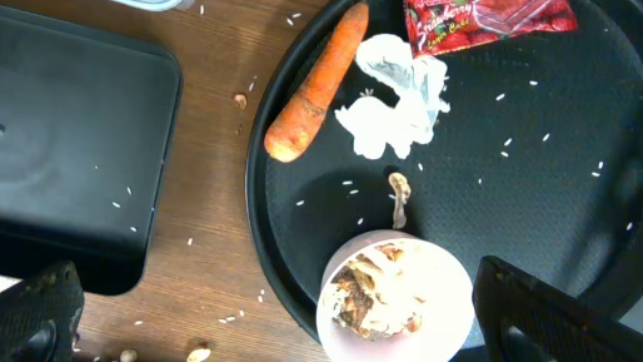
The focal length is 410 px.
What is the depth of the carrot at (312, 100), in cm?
29.0
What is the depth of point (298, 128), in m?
0.291
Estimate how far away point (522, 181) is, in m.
0.335
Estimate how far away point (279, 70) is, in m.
0.292
